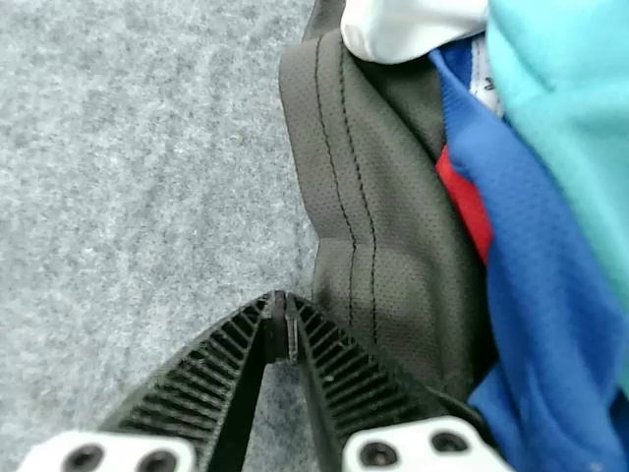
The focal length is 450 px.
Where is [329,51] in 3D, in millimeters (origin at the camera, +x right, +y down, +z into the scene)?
(8, -49, 124)

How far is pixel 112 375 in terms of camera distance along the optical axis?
0.130 meters

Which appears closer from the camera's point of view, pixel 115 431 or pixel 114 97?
pixel 115 431

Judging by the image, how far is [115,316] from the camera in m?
0.133

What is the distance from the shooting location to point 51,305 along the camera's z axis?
0.441ft

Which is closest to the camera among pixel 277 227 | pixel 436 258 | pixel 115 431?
pixel 115 431

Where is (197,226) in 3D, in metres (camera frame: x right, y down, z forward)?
(-0.032, -0.001, 0.135)

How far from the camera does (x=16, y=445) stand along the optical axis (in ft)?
0.421

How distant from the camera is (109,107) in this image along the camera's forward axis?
0.144 meters

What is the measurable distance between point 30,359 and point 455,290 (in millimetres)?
122

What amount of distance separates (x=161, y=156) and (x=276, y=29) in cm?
5.5

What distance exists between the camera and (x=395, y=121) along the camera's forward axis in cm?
11.9

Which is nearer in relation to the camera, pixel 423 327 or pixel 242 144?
pixel 423 327

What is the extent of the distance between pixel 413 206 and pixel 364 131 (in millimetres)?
24

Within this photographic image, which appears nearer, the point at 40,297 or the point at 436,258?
the point at 436,258

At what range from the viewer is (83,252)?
13.7 centimetres

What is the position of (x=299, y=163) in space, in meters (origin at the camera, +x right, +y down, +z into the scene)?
(-0.001, -0.019, 0.130)

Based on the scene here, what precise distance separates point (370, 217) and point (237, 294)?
4.5 centimetres

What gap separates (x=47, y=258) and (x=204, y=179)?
53 millimetres

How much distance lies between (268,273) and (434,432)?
0.069 m

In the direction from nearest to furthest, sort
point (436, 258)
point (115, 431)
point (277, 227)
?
point (115, 431)
point (436, 258)
point (277, 227)

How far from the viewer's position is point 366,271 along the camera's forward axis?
0.383 ft

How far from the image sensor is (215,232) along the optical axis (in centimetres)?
13.5
